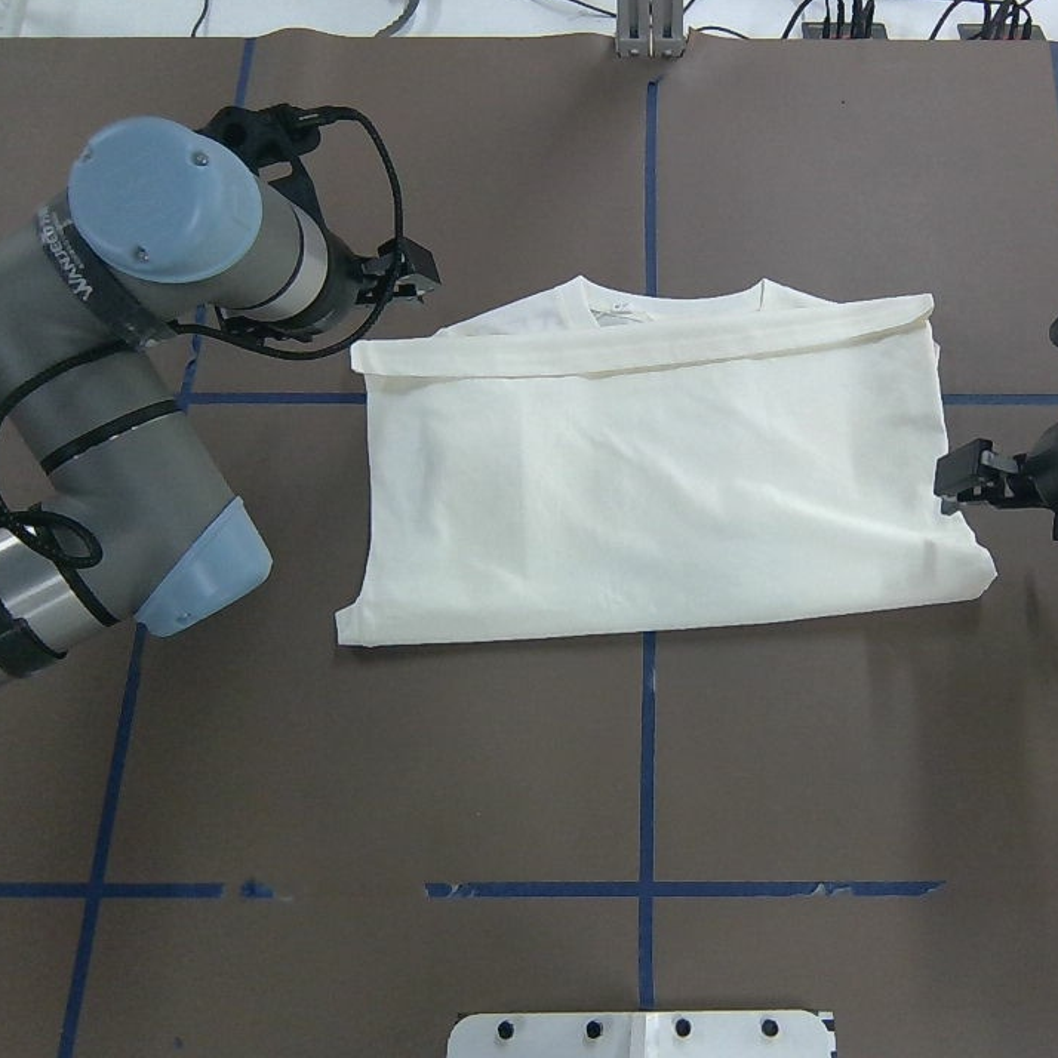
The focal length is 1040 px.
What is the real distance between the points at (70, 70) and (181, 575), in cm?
75.7
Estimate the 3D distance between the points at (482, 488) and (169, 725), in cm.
29.9
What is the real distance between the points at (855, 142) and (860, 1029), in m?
0.77
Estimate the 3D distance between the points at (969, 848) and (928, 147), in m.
0.64
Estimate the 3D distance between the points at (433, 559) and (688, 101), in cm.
52.5
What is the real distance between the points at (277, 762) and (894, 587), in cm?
49.2
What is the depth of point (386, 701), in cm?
80.3
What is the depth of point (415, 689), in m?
0.81
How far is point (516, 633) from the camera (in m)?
0.81
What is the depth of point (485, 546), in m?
0.83
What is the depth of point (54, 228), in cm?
50.9
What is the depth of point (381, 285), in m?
0.71
